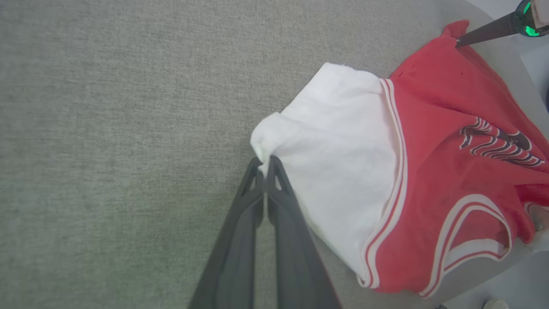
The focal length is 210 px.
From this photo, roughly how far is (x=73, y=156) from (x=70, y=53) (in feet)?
0.200

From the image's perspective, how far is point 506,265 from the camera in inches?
9.84

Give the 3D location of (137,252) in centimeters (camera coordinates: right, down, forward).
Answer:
(-7.4, 5.7, 11.0)

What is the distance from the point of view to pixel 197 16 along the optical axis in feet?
0.489

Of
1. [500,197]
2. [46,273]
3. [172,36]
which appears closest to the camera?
[46,273]

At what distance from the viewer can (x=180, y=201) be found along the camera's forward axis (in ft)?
0.397

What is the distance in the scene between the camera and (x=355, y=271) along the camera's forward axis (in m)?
0.152

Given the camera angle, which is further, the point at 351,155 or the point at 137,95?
the point at 351,155

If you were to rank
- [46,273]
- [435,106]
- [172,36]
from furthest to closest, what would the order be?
1. [435,106]
2. [172,36]
3. [46,273]

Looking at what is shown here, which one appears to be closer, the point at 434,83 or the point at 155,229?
the point at 155,229

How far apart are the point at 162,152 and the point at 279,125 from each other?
7.4cm

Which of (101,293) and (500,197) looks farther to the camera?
(500,197)

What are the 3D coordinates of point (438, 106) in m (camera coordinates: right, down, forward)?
(0.159, -0.039, 0.202)

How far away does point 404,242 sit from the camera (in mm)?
168

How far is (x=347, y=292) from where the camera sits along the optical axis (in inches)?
6.15

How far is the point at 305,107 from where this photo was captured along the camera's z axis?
16.0 cm

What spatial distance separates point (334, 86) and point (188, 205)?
138mm

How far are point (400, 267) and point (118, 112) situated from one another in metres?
0.227

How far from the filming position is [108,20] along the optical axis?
127 mm

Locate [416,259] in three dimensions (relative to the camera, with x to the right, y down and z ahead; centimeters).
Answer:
(11.7, 9.3, 17.1)

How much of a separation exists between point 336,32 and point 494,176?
231 millimetres

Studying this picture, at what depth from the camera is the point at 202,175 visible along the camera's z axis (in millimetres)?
128

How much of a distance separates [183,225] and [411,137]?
18.7cm
